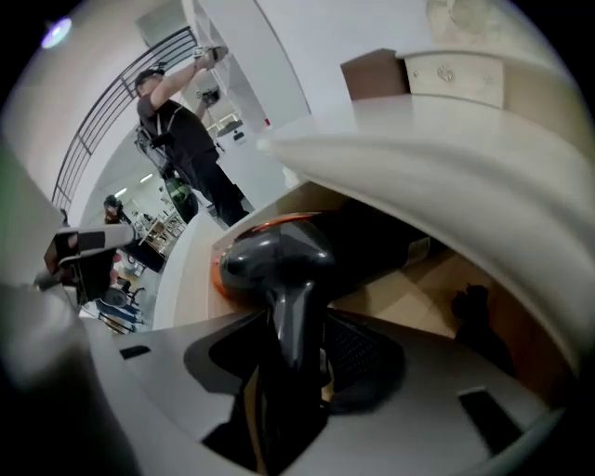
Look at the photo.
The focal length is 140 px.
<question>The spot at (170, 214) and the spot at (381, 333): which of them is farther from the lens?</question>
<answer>the spot at (170, 214)</answer>
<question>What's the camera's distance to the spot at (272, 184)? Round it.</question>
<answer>approximately 84 centimeters</answer>
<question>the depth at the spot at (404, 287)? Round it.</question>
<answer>approximately 12 centimeters</answer>
